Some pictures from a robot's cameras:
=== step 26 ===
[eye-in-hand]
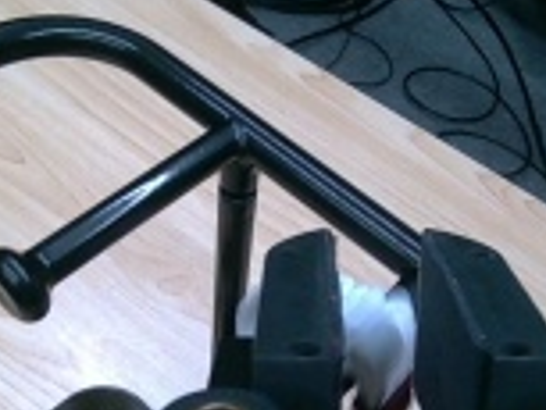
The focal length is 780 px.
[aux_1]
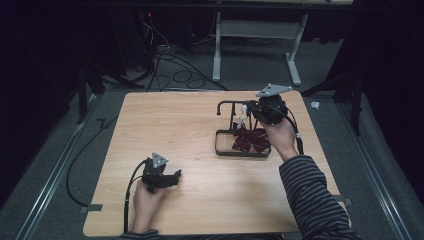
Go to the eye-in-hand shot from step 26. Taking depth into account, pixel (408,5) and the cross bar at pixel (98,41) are 1640 mm apart.
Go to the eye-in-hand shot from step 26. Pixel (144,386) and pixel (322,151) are 170 mm apart.
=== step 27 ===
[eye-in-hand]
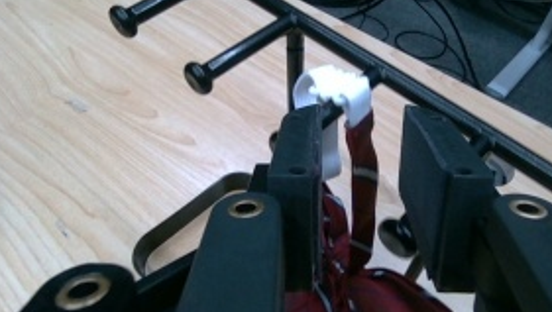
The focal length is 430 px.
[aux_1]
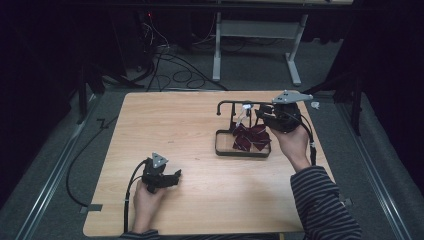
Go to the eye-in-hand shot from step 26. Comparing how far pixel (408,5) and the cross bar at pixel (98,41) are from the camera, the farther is pixel (408,5).
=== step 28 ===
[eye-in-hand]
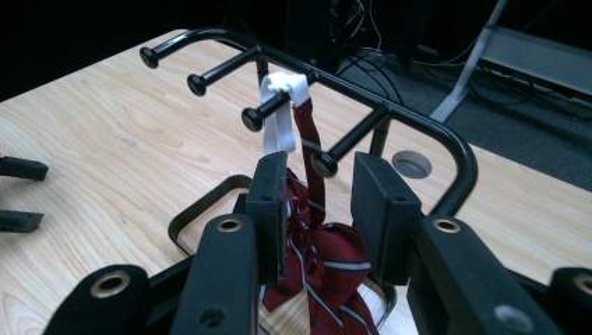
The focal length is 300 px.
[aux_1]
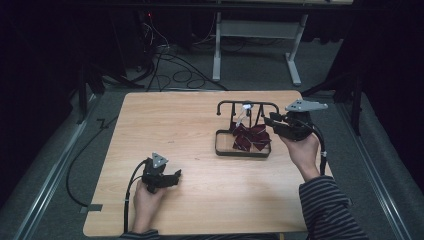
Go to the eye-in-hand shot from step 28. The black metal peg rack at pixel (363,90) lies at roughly 155 mm from the camera.
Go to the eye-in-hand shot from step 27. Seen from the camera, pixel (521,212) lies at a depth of 67 mm.
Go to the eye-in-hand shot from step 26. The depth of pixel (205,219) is 379 mm.
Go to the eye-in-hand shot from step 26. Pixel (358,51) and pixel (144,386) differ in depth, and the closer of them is pixel (144,386).
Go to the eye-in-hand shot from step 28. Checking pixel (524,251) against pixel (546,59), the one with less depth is pixel (524,251).
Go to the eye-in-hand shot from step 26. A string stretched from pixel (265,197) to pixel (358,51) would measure 1234 mm.
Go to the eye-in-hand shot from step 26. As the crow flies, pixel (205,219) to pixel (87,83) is 115 mm.
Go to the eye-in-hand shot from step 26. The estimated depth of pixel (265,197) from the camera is 394 mm.
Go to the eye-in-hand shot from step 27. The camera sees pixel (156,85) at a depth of 420 mm.
